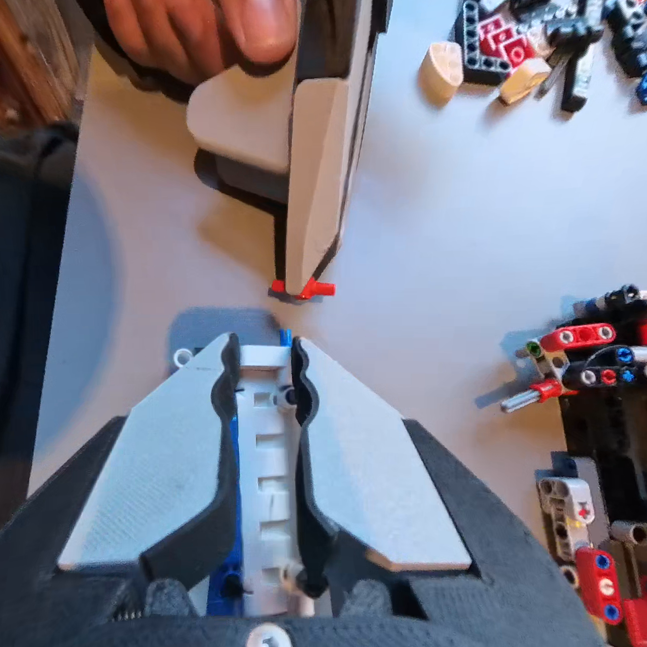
Between the red pin located at <308, 290> and the spot at <553, 11>, the lens is nearest to the red pin located at <308, 290>.
From the viewpoint of this photo, the spot at <577, 151> is 23.0 cm away.
Along the camera's viewing axis, the spot at <536, 100> is 23.5 cm out.
